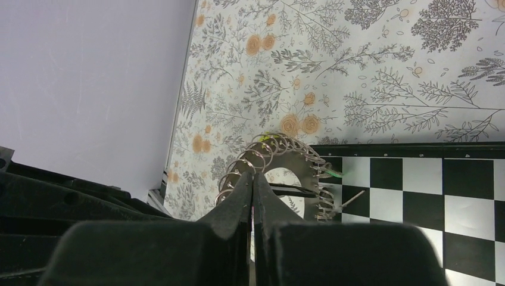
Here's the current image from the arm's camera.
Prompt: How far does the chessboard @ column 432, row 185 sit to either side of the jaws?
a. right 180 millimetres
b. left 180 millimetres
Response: a. right 180 millimetres

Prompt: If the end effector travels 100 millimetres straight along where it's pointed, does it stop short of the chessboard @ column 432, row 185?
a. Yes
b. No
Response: b. No

